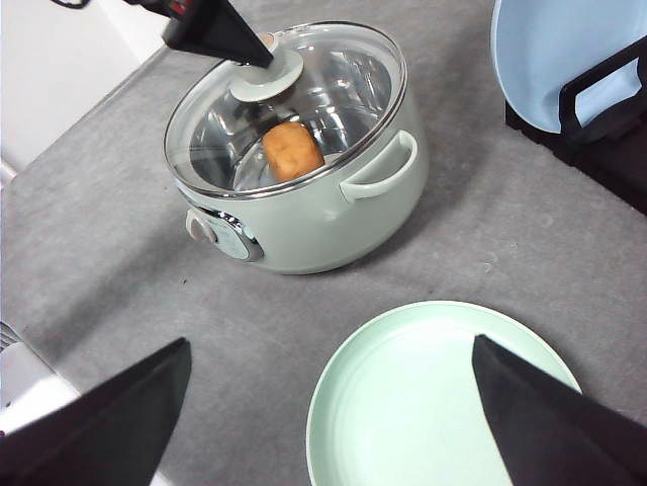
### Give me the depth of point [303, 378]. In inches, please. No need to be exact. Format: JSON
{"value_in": 16}

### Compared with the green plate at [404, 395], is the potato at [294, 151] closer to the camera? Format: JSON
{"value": false}

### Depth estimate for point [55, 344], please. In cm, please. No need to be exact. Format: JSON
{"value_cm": 52}

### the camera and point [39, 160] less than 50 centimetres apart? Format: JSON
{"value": false}

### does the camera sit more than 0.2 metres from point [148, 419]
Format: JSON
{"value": false}

